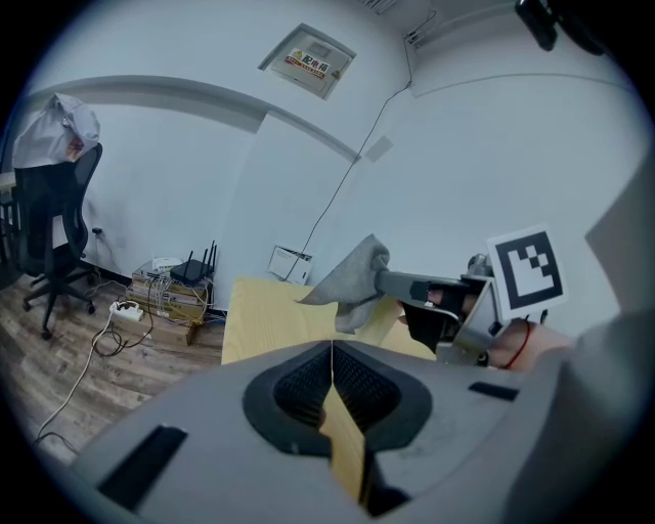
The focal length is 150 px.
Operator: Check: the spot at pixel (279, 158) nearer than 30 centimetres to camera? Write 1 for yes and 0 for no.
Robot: 0
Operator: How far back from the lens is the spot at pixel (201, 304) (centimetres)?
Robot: 78.1 centimetres
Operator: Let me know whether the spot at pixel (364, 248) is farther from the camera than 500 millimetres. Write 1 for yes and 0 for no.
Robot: 0
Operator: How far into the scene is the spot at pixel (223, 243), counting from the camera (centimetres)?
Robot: 87.4 centimetres
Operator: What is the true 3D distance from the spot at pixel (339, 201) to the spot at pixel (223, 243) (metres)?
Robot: 0.827 metres
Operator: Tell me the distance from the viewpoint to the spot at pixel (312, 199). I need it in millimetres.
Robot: 980 millimetres
